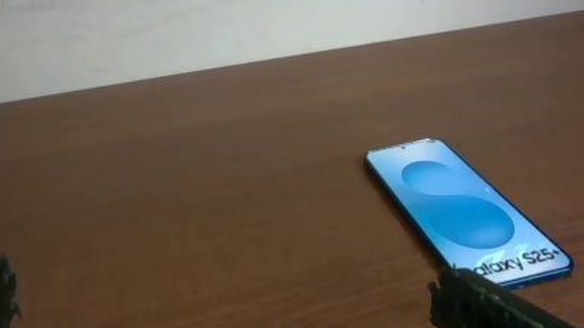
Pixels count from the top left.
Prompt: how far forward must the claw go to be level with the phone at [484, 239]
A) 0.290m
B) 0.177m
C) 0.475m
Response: B) 0.177m

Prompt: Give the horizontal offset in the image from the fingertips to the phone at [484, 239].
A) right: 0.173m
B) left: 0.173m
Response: A) right: 0.173m

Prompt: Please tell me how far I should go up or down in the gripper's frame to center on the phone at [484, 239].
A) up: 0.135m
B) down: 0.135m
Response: B) down: 0.135m

